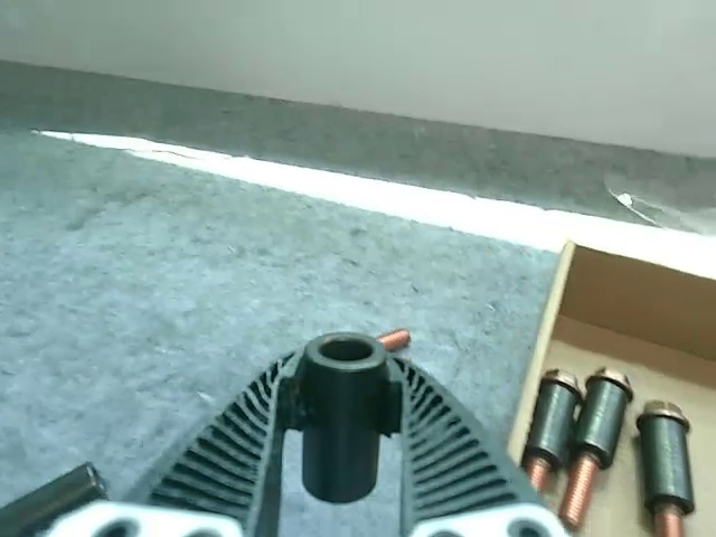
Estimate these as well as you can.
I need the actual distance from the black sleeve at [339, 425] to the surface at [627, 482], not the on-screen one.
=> 15.9 centimetres
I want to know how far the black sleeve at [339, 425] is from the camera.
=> 11.6 centimetres
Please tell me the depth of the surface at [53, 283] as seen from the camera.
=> 30.2 centimetres
